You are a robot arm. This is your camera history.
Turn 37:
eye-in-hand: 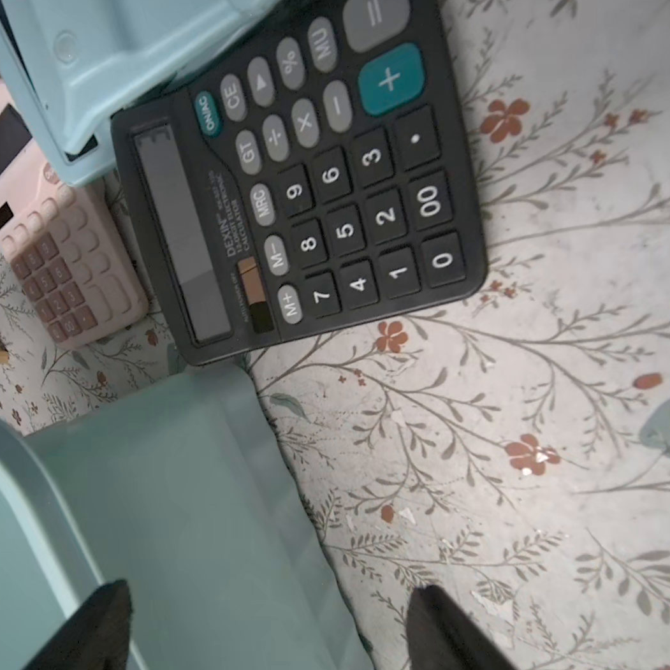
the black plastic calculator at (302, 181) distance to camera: 182 mm
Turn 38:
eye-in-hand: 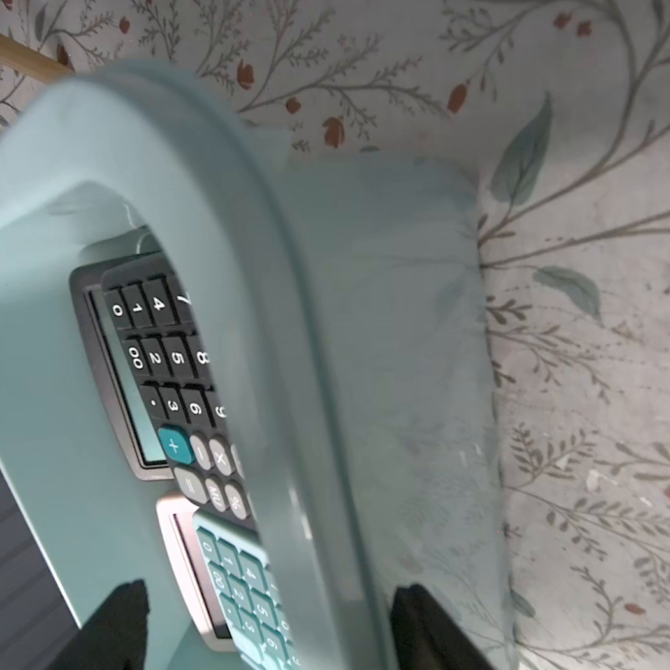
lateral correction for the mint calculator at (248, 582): Left 13 mm
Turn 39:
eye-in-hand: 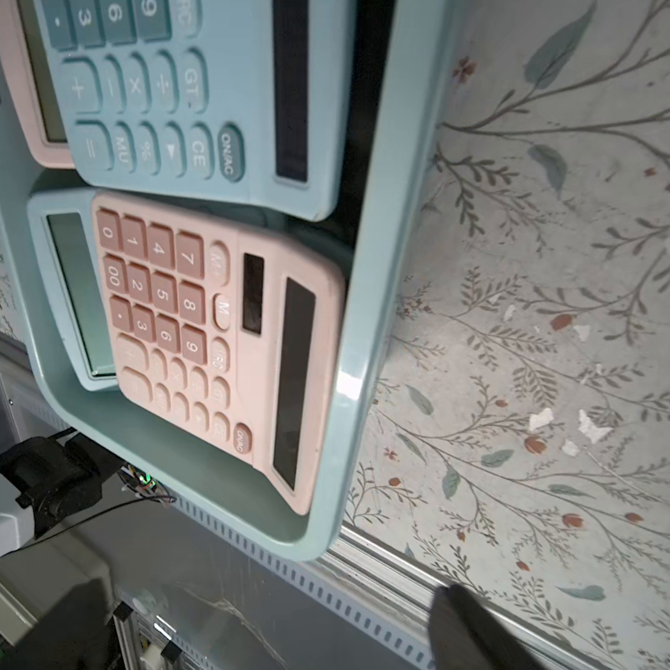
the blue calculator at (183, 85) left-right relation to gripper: Left
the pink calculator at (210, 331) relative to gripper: Left 33 mm, then up 6 mm, then forward 133 mm
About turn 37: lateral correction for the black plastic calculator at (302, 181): Right
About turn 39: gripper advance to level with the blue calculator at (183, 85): 129 mm
